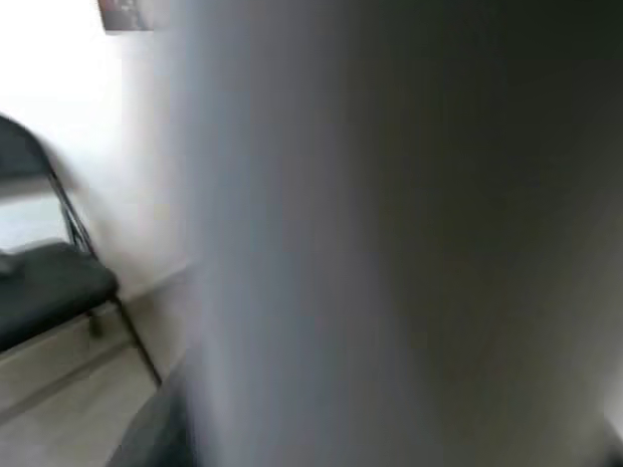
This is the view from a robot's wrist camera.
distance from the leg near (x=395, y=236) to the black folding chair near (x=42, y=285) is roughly 931 millimetres
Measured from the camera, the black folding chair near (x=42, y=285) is 802 millimetres away.
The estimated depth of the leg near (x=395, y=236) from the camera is 49 millimetres.
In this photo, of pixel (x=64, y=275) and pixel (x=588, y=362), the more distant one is pixel (x=64, y=275).
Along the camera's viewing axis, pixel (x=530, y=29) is 44 millimetres out.
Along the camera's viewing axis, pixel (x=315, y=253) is 51 millimetres out.
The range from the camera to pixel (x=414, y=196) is 48 millimetres.
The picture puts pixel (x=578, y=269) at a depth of 50 millimetres.
